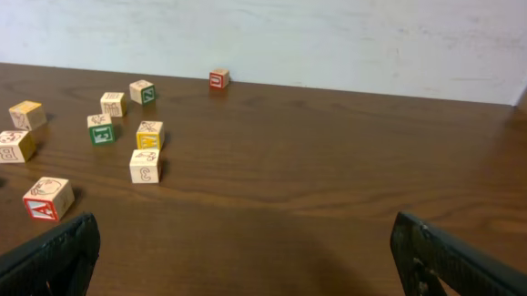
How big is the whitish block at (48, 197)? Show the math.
Actual size ≈ 4.1 cm
Edges: (46, 220), (51, 177)
Apparent size = √((51 − 46)² + (220 − 177)²) = 43 px
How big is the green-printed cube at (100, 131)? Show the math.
Actual size ≈ 3.8 cm
Edges: (98, 115), (103, 143)
Apparent size = √((103 − 98)² + (143 − 115)²) = 28 px
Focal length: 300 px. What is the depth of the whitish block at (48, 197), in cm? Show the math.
Distance = focal length × actual size / apparent size = 300 × 4.1 / 43 = 28.6 cm
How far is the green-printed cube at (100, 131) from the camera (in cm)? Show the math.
Distance = focal length × actual size / apparent size = 300 × 3.8 / 28 = 40.7 cm
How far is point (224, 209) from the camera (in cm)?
32.1
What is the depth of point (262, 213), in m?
0.318
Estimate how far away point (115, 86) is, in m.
0.554
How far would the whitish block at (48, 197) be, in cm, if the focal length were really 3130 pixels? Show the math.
Distance = focal length × actual size / apparent size = 3130 × 4.1 / 43 = 298.4 cm
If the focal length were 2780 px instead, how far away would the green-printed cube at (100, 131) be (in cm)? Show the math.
Distance = focal length × actual size / apparent size = 2780 × 3.8 / 28 = 377.3 cm
